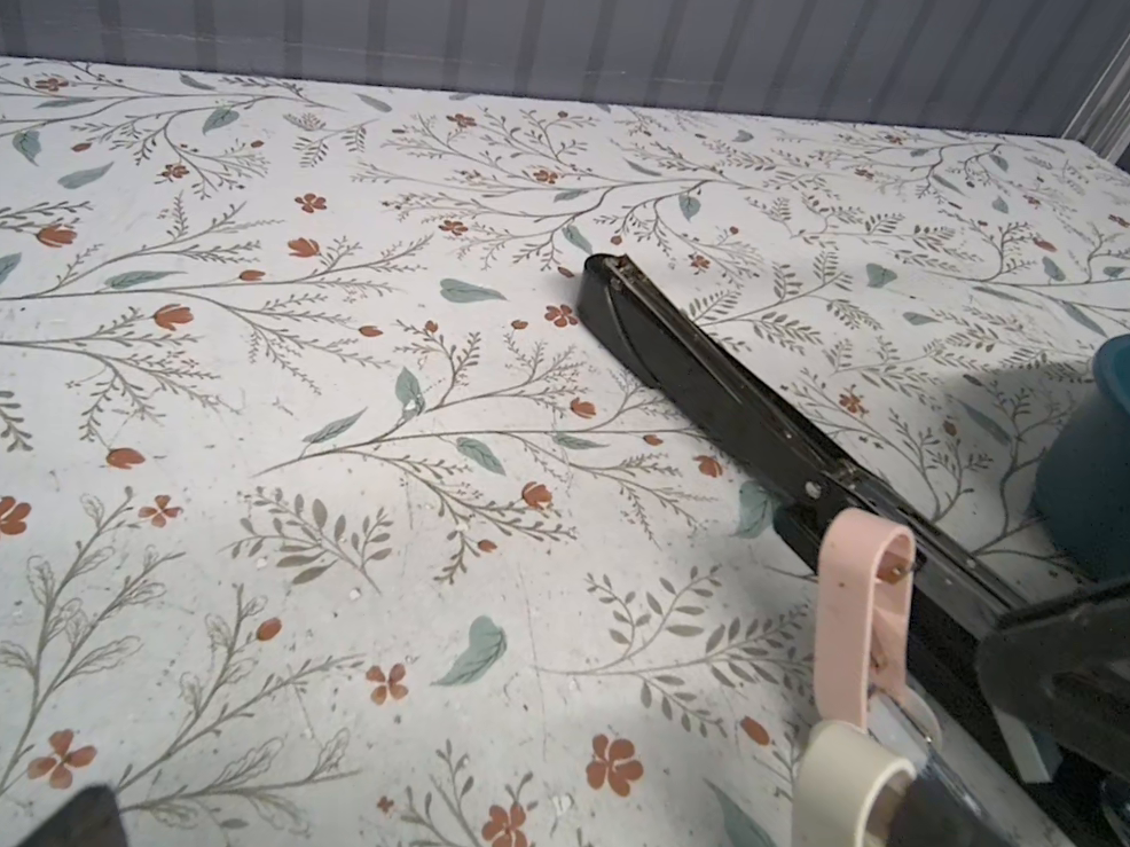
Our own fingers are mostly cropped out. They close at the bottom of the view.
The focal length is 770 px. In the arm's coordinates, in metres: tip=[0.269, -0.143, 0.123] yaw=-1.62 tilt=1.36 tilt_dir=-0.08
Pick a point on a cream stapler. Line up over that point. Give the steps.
Cream stapler: at (832, 841)
Where the gripper would land: below the image
Gap right in the image ≈ 0.078 m
Gap up in the image ≈ 0.026 m
Image right, in the arm's axes = (cos(yaw), sin(yaw)) = (cos(-1.62), sin(-1.62)) = (-0.049, -0.999)
Image up, in the arm's axes = (-sin(yaw), cos(yaw)) = (0.999, -0.049)
Move = gap right · image right + gap up · image up = 0.078 · (-0.049, -0.999) + 0.026 · (0.999, -0.049) = (0.022, -0.079) m
New position = tip + move = (0.269, -0.143) + (0.022, -0.079) = (0.291, -0.222) m
Length of the move = √(0.022² + (-0.079)²) = 0.082 m
Lined up already (within 0.02 m)? 0.082 ≥ 0.02, so no
